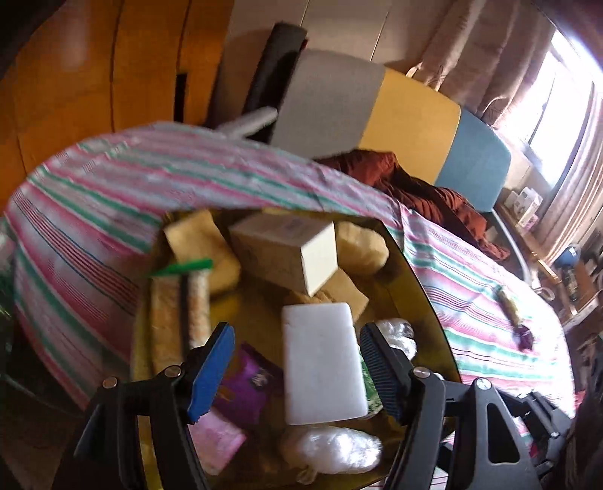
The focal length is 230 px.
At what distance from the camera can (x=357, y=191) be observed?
1.458 ft

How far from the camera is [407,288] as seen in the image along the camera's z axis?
0.251m

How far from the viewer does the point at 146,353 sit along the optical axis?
0.480 ft

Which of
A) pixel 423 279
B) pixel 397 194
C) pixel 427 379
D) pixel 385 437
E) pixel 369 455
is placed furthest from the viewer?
pixel 397 194

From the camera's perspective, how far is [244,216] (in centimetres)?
25.2

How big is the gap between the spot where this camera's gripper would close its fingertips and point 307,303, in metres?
0.085

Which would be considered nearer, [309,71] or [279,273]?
[279,273]

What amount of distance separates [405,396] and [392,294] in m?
0.226

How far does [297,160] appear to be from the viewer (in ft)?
1.563

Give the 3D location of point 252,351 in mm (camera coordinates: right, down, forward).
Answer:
(-35, 71, 175)

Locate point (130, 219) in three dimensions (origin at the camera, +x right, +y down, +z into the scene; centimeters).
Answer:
(-24.0, -6.4, 27.0)

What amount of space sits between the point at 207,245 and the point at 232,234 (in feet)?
0.106

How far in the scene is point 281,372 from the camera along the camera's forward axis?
0.542 feet

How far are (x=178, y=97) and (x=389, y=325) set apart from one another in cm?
122.1

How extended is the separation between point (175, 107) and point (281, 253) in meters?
1.136

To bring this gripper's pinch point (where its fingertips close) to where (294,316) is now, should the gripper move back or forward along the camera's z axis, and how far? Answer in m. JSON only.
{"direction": "forward", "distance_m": 0.050}

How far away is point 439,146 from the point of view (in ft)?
2.494

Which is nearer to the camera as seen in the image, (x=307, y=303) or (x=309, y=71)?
(x=307, y=303)

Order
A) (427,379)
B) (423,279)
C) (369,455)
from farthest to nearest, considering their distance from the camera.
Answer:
(423,279), (369,455), (427,379)

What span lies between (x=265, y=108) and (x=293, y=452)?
1.116 metres

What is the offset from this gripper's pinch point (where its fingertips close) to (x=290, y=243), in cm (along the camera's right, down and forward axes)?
(-0.4, -5.1, 5.3)

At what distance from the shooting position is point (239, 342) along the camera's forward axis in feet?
0.670

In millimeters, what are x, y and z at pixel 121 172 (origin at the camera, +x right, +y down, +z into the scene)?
(-348, -182, 338)

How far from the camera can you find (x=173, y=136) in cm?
46.8

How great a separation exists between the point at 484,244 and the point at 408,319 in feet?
1.841

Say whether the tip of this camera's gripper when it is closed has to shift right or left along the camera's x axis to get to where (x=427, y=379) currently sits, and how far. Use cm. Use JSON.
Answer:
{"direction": "right", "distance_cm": 4.8}

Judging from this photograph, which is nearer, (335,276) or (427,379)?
(427,379)
